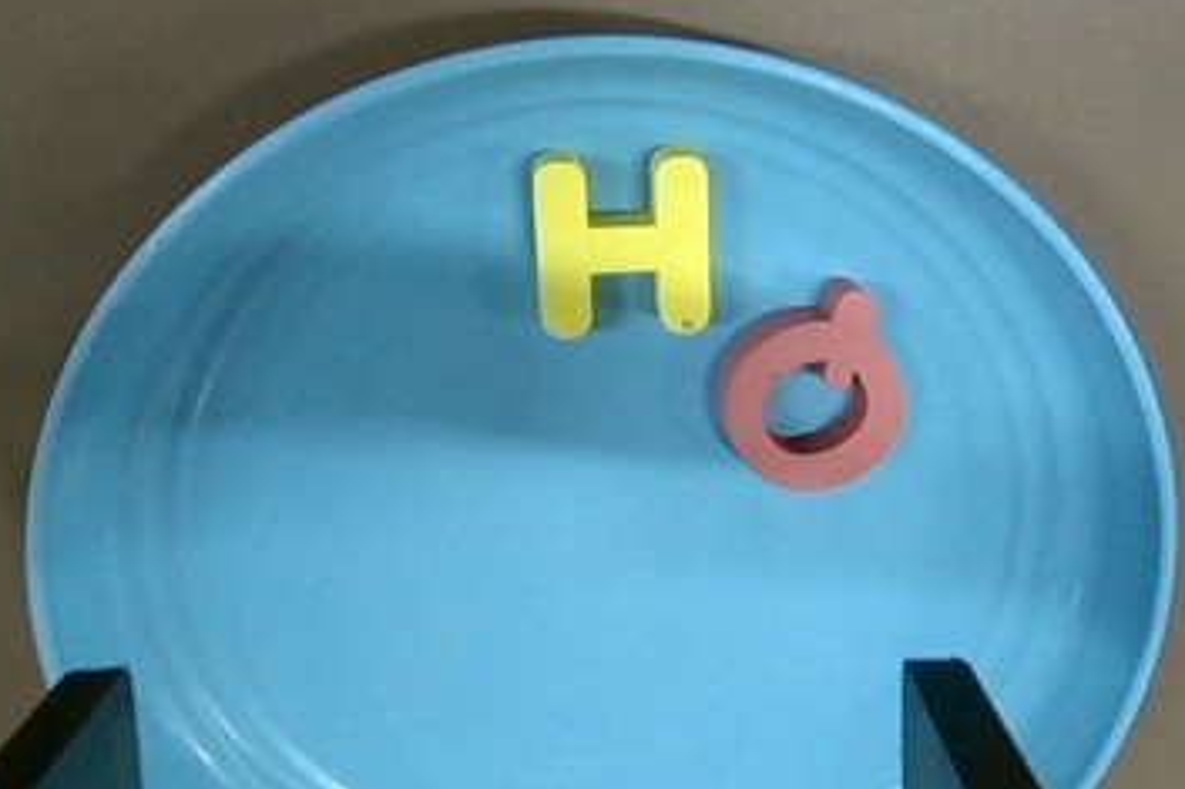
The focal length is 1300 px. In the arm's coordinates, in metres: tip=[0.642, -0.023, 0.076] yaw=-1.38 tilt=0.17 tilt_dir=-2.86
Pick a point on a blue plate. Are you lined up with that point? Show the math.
Blue plate: pixel (364, 505)
Going straight down, the gripper lands at: (536, 422)
Gap right in the image ≈ -0.033 m
Gap up in the image ≈ -0.016 m
Image right, in the arm's axes = (cos(yaw), sin(yaw)) = (cos(-1.38), sin(-1.38)) = (0.190, -0.982)
Image up, in the arm's axes = (-sin(yaw), cos(yaw)) = (0.982, 0.190)
Move = gap right × image right + gap up × image up = -0.033 × (0.190, -0.982) + (-0.016) × (0.982, 0.190) = (-0.022, 0.029) m
Goal = tip + move = (0.642, -0.023) + (-0.022, 0.029) = (0.620, 0.006) m
Length of the move = √((-0.022)² + 0.029²) = 0.036 m
Lined up (within 0.02 m)? 0.036 ≥ 0.02, so no
